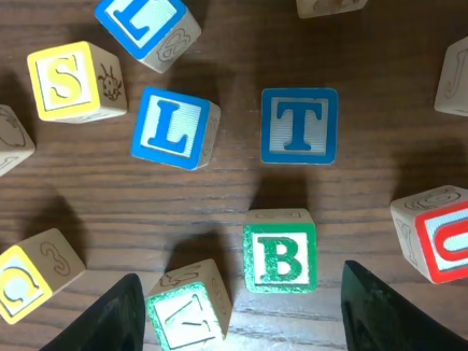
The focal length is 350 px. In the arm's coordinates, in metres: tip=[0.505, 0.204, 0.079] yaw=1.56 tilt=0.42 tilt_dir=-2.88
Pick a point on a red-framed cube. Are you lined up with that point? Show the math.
Red-framed cube: at (444, 216)
Going straight down, the gripper lands at: (247, 249)
Gap right in the picture ≈ 0.078 m
Gap up in the picture ≈ 0.017 m
Picture right, in the arm's axes = (cos(yaw), sin(yaw)) = (cos(1.56), sin(1.56)) = (0.011, 1.000)
Picture up, in the arm's axes = (-sin(yaw), cos(yaw)) = (-1.000, 0.011)
Move = gap right × picture right + gap up × picture up = 0.078 × (0.011, 1.000) + 0.017 × (-1.000, 0.011) = (-0.016, 0.078) m
Target = tip + move = (0.505, 0.204) + (-0.016, 0.078) = (0.489, 0.282) m
Length of the move = √((-0.016)² + 0.078²) = 0.080 m
Lined up (within 0.02 m)? 0.080 ≥ 0.02, so no
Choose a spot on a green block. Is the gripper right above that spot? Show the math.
Green block: at (280, 235)
Going straight down, the gripper lands at: (247, 249)
Gap right in the picture ≈ 0.014 m
Gap up in the picture ≈ 0.007 m
Picture right, in the arm's axes = (cos(yaw), sin(yaw)) = (cos(1.56), sin(1.56)) = (0.011, 1.000)
Picture up, in the arm's axes = (-sin(yaw), cos(yaw)) = (-1.000, 0.011)
Move = gap right × picture right + gap up × picture up = 0.014 × (0.011, 1.000) + 0.007 × (-1.000, 0.011) = (-0.007, 0.014) m
Target = tip + move = (0.505, 0.204) + (-0.007, 0.014) = (0.498, 0.218) m
Length of the move = √((-0.007)² + 0.014²) = 0.016 m
Lined up (within 0.02 m)? 0.016 < 0.02, so yes
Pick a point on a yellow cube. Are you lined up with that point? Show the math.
Yellow cube: at (76, 80)
Going straight down, the gripper lands at: (247, 249)
Gap right in the picture ≈ -0.074 m
Gap up in the picture ≈ 0.072 m
Picture right, in the arm's axes = (cos(yaw), sin(yaw)) = (cos(1.56), sin(1.56)) = (0.011, 1.000)
Picture up, in the arm's axes = (-sin(yaw), cos(yaw)) = (-1.000, 0.011)
Move = gap right × picture right + gap up × picture up = -0.074 × (0.011, 1.000) + 0.072 × (-1.000, 0.011) = (-0.073, -0.073) m
Target = tip + move = (0.505, 0.204) + (-0.073, -0.073) = (0.432, 0.131) m
Length of the move = √((-0.073)² + (-0.073)²) = 0.103 m
Lined up (within 0.02 m)? 0.103 ≥ 0.02, so no
